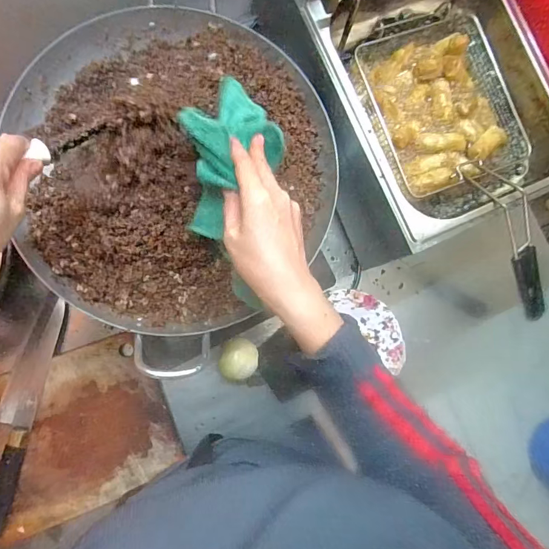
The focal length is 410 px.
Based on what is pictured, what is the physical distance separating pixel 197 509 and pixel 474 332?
4.400 ft

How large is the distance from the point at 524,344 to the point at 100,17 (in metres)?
1.35

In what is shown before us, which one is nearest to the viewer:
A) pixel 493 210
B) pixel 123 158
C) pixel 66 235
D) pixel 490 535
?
pixel 490 535

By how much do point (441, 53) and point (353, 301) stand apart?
35.6 centimetres

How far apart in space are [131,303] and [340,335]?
0.844 feet

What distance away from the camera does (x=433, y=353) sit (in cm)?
148.6

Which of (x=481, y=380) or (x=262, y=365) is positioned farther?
(x=481, y=380)

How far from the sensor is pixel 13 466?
0.52m

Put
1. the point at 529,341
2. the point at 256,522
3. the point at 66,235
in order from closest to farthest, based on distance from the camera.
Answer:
1. the point at 256,522
2. the point at 66,235
3. the point at 529,341

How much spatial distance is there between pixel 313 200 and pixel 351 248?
16.2 centimetres

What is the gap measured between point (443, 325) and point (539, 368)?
29.6 centimetres

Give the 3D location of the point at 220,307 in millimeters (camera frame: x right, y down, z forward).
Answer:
(-64, 38, 476)

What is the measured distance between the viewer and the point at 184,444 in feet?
1.89

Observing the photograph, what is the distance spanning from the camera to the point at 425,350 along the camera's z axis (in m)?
1.51

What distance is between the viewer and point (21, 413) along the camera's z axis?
0.52 m

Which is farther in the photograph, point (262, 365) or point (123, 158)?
point (262, 365)

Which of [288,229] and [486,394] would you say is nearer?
[288,229]

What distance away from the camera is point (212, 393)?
23.61 inches

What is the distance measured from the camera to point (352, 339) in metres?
0.34

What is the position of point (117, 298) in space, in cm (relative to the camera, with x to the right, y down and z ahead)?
(-18.0, 2.7, 45.6)

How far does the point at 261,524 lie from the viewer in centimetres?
23.2

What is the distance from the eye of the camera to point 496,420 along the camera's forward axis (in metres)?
1.39

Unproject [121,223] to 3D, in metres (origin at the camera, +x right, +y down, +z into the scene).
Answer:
(-0.158, -0.052, 0.414)
